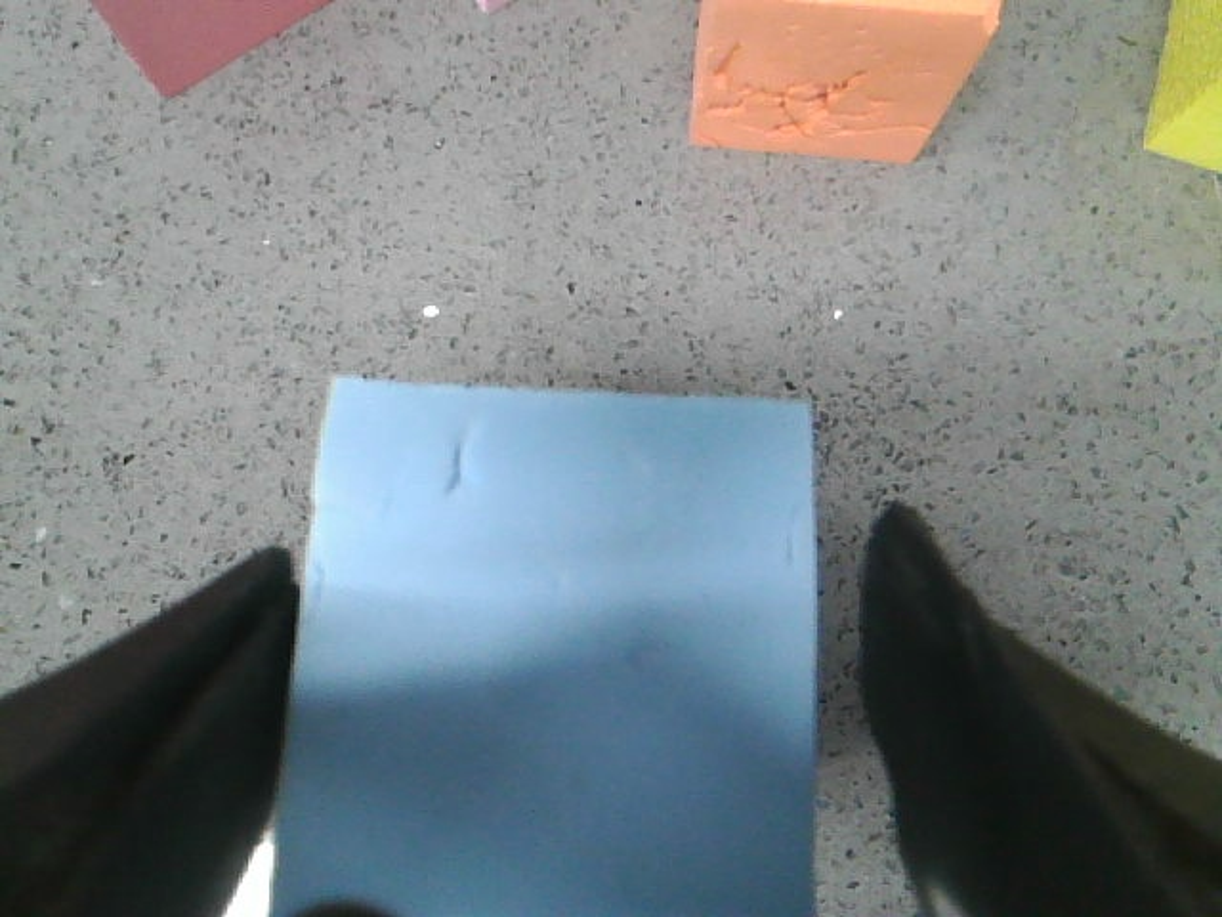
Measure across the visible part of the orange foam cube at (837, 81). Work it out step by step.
Actual size ≈ 6.0 cm
Opposite edges: (695, 81), (963, 81)
Size in pixels = 963 − 695 = 268 px
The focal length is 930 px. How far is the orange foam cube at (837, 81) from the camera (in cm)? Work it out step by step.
Distance = focal length × actual size / size in pixels = 930 × 6.0 / 268 = 20.8 cm
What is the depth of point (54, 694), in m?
0.072
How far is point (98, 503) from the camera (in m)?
0.224
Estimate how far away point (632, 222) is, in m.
0.244
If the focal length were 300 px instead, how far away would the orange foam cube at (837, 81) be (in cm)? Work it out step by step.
Distance = focal length × actual size / size in pixels = 300 × 6.0 / 268 = 6.7 cm
